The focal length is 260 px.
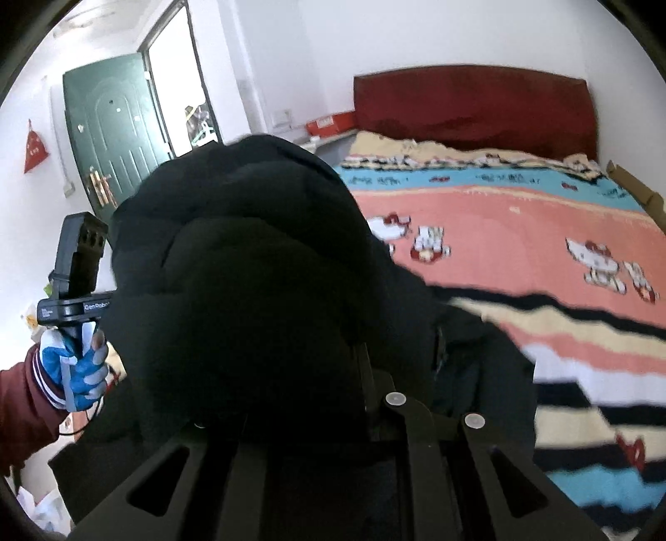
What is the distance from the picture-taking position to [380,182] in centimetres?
98.9

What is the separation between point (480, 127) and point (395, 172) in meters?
0.616

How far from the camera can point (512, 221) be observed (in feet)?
1.742

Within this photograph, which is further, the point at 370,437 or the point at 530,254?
the point at 530,254

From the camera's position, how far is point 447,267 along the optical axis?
1.496 feet

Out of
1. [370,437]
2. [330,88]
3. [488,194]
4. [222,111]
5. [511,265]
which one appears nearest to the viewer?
[370,437]

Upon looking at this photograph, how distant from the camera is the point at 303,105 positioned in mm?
1407

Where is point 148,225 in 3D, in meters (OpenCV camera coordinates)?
(-0.093, -0.024, 0.104)

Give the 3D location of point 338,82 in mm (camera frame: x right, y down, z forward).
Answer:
(30, -1303, 1427)

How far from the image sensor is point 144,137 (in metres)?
1.389

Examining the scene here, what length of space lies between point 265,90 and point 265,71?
13.7 cm

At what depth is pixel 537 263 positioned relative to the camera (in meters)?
0.393

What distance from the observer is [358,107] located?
1373mm

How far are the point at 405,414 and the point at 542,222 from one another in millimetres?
707

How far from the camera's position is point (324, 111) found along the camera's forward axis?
5.188ft

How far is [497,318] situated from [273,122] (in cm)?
140.6

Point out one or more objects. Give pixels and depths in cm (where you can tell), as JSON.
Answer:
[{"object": "dark red headboard", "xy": [471, 108], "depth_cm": 103.2}, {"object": "green door", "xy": [112, 137]}]

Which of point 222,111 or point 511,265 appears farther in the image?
point 222,111
